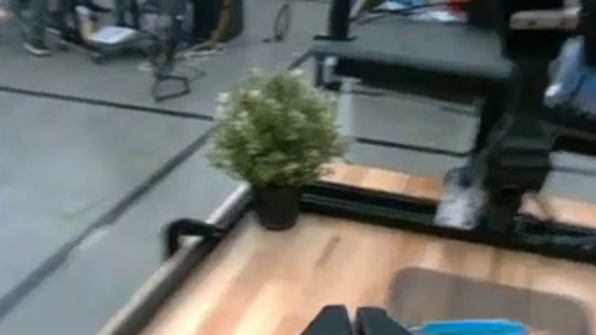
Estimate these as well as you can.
[INFO] the spot at column 27, row 80 compared to the spot at column 194, row 245, nearer: the spot at column 194, row 245
[INFO] more remote of the spot at column 526, row 94 and the spot at column 41, row 140: the spot at column 41, row 140
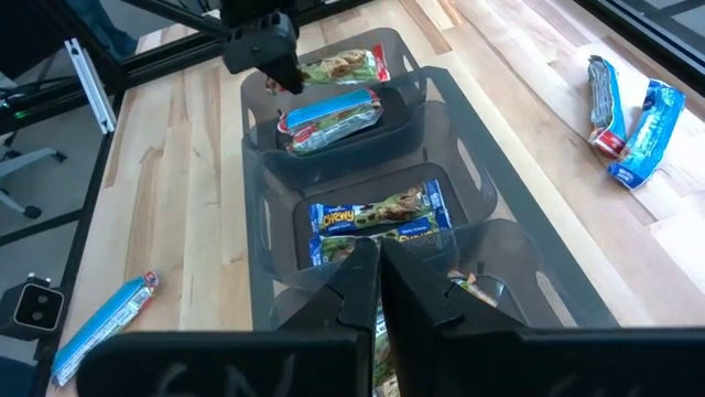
[INFO] the spot at column 649, row 121 compared to the spot at column 181, row 251, nearer: the spot at column 649, row 121
[INFO] more remote of the spot at column 535, row 197 and the spot at column 258, row 140: the spot at column 258, row 140
